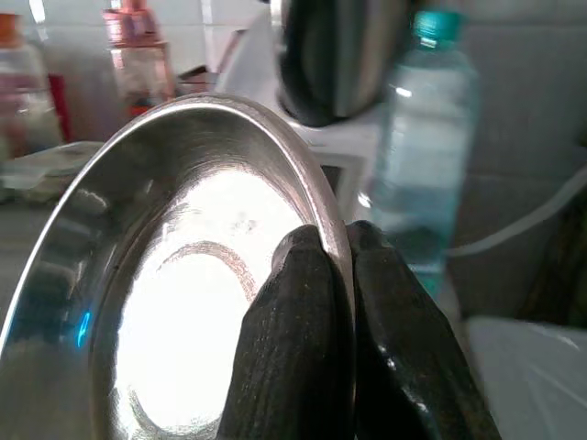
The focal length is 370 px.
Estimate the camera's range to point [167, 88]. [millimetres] 566 millimetres.
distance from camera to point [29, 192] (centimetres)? 49.3 centimetres.
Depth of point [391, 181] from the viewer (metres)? 0.297 metres.
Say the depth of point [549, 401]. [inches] 9.4 inches.
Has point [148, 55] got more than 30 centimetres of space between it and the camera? Yep.
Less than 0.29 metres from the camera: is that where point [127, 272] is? Yep.
